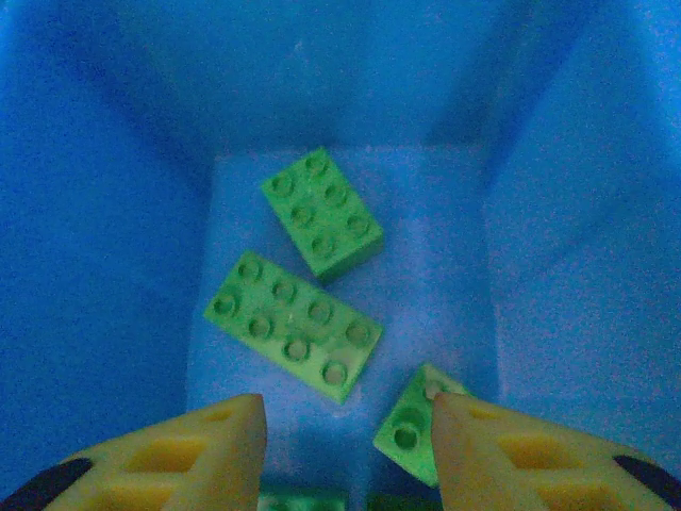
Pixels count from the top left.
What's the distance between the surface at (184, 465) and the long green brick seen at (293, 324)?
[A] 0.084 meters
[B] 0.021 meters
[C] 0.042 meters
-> A
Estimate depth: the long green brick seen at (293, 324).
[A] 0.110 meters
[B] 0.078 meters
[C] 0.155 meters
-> C
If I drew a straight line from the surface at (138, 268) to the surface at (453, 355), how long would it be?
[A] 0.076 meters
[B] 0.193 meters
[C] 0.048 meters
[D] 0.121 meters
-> D
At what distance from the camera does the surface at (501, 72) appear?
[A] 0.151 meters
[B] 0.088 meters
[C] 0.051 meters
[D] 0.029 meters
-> A
